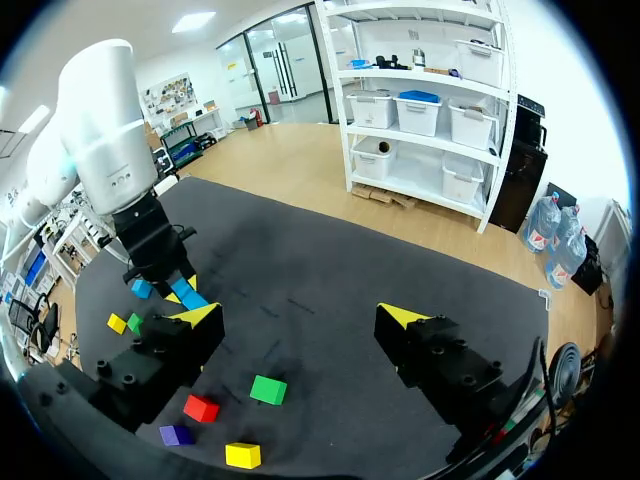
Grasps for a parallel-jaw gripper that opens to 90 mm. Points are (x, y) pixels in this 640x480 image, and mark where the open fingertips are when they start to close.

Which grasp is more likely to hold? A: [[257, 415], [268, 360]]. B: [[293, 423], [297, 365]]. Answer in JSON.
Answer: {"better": "A", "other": "slips"}

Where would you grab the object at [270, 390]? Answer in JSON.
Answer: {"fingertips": [[258, 415], [284, 363]]}

